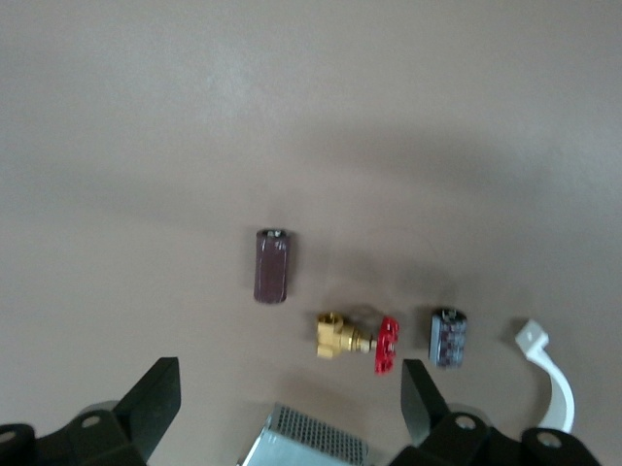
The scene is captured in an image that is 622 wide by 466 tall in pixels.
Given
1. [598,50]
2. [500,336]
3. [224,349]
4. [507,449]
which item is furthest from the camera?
[224,349]

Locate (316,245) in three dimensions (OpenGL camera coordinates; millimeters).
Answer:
(2, -7, -337)

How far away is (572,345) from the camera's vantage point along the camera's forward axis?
0.348m

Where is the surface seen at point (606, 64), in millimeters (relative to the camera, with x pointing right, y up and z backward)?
(218, 129, -279)

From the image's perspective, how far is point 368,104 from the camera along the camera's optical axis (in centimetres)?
29.8

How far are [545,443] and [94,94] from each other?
1.199ft

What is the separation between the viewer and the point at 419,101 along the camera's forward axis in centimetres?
29.5

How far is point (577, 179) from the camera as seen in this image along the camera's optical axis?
0.304 metres

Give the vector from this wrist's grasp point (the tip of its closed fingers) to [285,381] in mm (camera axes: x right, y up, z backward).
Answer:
(-19, -84, -218)

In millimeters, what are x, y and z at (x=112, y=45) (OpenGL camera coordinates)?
(-161, 153, -298)

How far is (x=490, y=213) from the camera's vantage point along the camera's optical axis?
1.041ft

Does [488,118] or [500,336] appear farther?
[500,336]

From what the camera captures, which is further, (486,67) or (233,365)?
(233,365)

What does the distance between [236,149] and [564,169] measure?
26.9 centimetres

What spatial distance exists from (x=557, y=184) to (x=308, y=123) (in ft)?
0.689

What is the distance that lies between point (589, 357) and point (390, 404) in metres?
0.193

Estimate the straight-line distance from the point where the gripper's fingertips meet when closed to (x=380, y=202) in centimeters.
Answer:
19.4

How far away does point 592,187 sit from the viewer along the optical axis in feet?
1.001

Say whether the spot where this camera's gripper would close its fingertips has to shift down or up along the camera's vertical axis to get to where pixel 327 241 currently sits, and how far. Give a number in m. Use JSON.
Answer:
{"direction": "up", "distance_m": 0.059}

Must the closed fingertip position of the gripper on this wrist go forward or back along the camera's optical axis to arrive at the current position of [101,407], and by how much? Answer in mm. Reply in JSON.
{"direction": "back", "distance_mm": 49}

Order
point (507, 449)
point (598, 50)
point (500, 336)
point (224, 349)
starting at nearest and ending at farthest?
point (507, 449), point (598, 50), point (500, 336), point (224, 349)

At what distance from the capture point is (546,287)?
0.333 metres

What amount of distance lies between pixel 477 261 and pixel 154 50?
12.67 inches

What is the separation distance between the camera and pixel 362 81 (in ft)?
0.963

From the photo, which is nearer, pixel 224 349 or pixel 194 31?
pixel 194 31

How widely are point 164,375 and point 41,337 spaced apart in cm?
34.4

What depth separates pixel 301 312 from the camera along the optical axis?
358 mm
